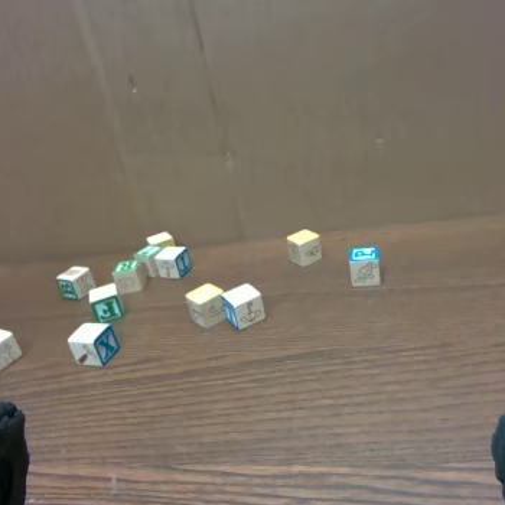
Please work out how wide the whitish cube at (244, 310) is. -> Best guess: 0.038 meters.
